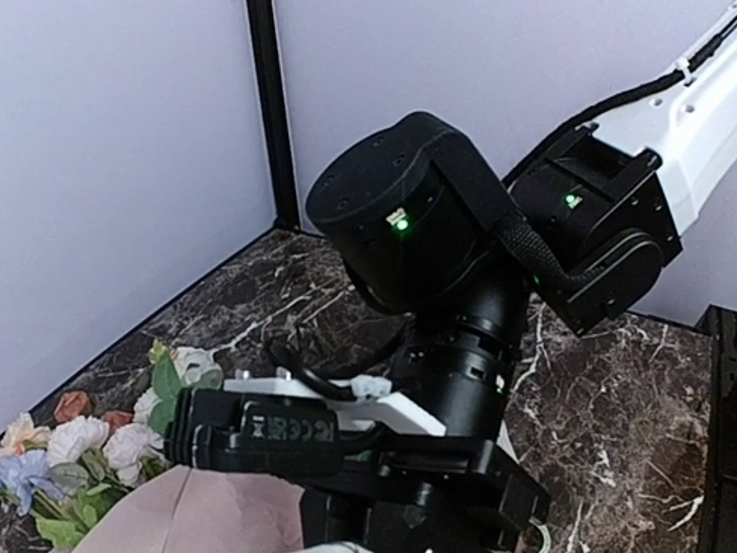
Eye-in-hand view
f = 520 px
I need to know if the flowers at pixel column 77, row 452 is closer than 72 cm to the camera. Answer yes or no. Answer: yes
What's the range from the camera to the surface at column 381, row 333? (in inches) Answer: Looks like 25 in.
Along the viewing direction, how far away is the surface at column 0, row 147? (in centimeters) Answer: The depth is 47 cm.
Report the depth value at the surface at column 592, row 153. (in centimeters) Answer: It's roughly 24 cm from the lens.
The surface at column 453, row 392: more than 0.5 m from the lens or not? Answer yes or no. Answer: no
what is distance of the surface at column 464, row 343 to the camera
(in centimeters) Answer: About 21 cm from the camera.
